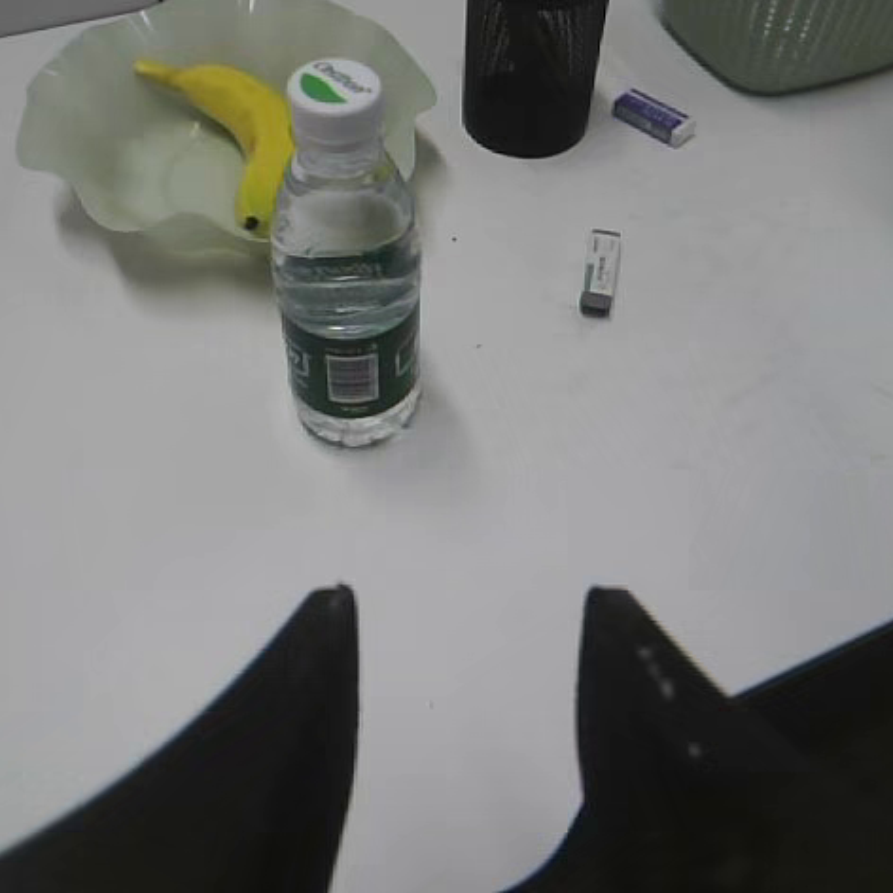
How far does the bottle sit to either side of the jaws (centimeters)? left by 4.2 cm
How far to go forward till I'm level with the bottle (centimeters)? 23.1 cm
